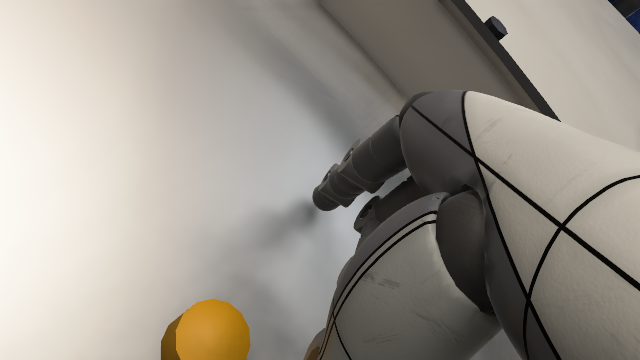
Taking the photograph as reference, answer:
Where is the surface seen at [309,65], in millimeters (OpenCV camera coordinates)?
(-7, -75, 297)

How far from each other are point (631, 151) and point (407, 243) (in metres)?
0.041

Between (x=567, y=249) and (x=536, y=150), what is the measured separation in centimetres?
2.3

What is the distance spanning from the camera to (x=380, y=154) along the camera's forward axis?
159 millimetres

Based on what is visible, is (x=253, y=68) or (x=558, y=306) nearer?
(x=558, y=306)

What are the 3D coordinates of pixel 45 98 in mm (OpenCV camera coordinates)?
(-111, -33, 183)

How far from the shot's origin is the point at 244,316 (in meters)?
0.186

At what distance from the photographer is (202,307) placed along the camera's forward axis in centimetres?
15.9

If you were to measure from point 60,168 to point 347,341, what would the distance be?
0.136 m

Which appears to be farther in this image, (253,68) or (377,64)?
(377,64)

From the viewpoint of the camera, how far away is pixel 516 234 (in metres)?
0.071

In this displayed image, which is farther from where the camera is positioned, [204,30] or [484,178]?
[204,30]

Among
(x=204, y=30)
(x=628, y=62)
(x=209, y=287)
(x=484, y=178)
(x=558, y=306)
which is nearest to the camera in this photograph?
(x=558, y=306)

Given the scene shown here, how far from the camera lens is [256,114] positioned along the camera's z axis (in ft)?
0.810

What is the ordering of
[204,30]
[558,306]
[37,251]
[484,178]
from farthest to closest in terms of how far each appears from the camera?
[204,30]
[37,251]
[484,178]
[558,306]

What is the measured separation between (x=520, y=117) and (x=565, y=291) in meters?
0.045

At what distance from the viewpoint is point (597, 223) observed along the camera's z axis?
6.2 cm

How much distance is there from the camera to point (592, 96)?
71.0cm

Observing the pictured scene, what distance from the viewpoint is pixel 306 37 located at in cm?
30.9

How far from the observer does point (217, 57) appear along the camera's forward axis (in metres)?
0.251

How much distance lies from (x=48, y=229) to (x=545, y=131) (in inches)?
6.29

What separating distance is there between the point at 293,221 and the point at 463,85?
158mm

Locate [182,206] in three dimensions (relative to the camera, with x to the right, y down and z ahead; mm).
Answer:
(-59, 11, 194)
